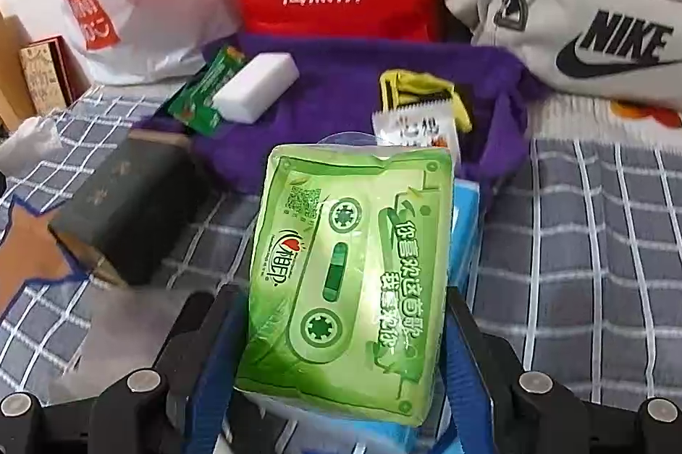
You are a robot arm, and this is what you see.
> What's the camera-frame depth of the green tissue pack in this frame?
106 mm
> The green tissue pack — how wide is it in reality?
49 mm
